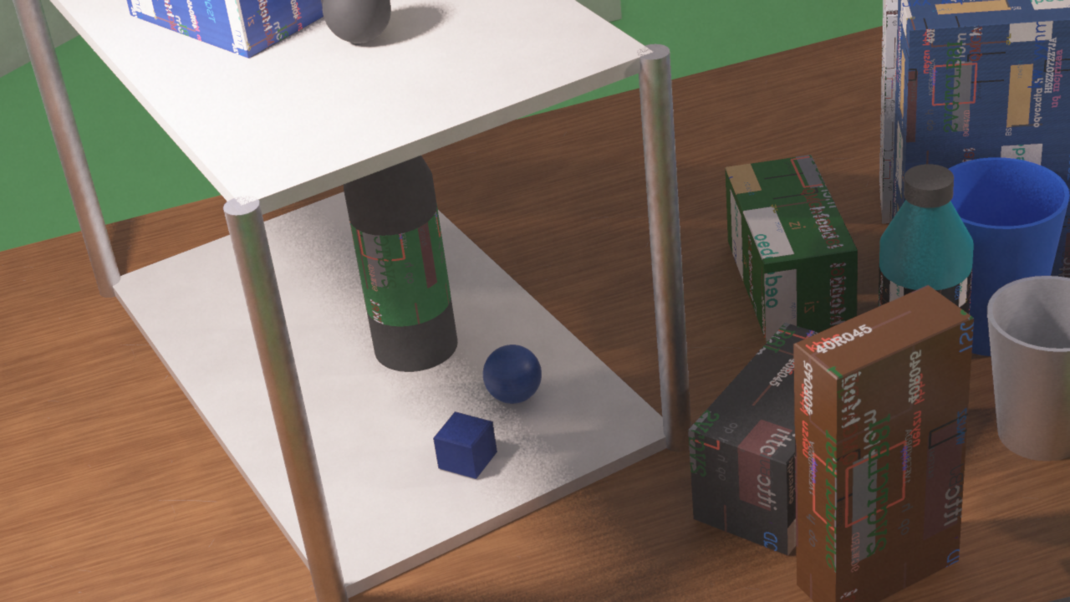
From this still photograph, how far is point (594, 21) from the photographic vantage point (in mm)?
1017

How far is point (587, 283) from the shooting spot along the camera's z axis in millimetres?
1303

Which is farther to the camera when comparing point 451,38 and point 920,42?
point 920,42

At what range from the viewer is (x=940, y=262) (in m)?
1.083

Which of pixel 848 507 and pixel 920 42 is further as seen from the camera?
pixel 920 42

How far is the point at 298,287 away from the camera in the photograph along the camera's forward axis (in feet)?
4.328

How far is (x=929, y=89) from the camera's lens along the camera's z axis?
3.798 feet

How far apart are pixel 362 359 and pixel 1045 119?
0.496 m

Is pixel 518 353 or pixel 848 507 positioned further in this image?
pixel 518 353

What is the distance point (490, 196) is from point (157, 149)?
1689mm

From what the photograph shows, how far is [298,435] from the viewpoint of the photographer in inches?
38.10

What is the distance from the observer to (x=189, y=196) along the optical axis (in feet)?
9.336

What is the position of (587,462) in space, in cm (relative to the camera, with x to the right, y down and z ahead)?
(3.4, 10.4, 112.5)

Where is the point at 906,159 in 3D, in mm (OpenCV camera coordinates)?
(253, -97, 1190)

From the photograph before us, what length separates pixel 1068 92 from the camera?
115.5 cm

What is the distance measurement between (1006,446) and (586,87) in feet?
1.224

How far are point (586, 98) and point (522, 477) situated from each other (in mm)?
1919
